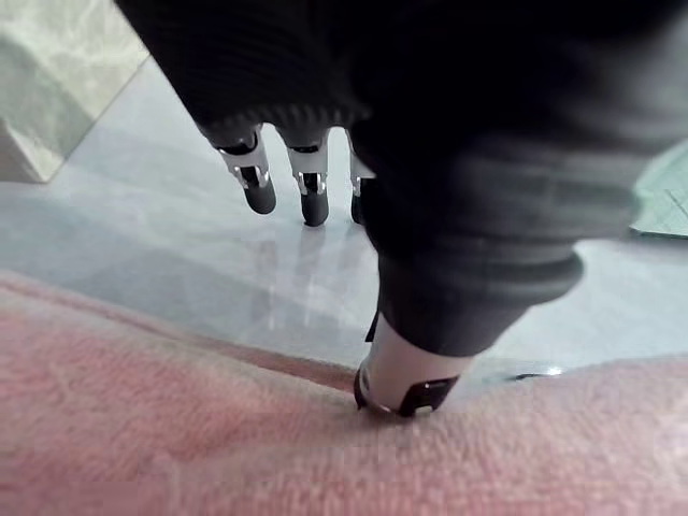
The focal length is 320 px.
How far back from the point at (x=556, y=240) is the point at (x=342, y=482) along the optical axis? About 31 mm
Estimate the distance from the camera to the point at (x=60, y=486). About 93 mm
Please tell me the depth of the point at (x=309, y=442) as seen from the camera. About 100 mm
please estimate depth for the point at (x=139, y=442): About 102 mm
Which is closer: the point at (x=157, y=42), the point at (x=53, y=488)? The point at (x=157, y=42)
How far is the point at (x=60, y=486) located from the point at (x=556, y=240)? About 144 mm
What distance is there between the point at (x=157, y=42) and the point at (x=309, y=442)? About 108 mm
